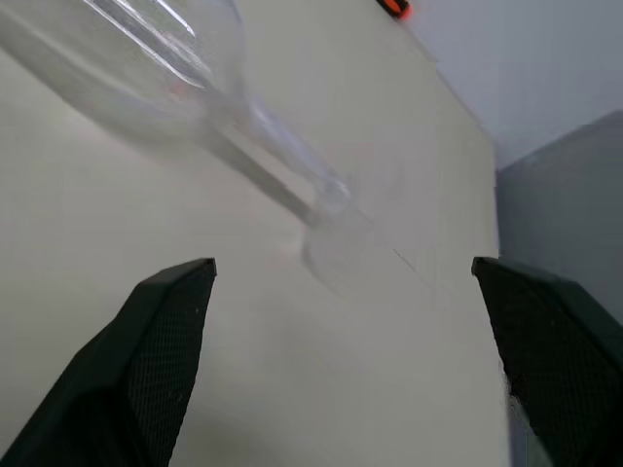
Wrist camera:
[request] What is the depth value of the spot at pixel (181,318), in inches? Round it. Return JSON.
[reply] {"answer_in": 3}
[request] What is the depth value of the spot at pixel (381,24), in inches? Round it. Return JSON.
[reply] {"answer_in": 20}
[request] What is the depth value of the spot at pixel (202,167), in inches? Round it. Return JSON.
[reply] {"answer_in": 7}
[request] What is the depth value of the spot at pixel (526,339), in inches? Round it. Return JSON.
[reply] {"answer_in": 3}
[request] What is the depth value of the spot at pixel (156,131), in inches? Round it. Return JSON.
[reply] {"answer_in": 7}
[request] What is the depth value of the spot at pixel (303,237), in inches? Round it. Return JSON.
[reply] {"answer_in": 9}
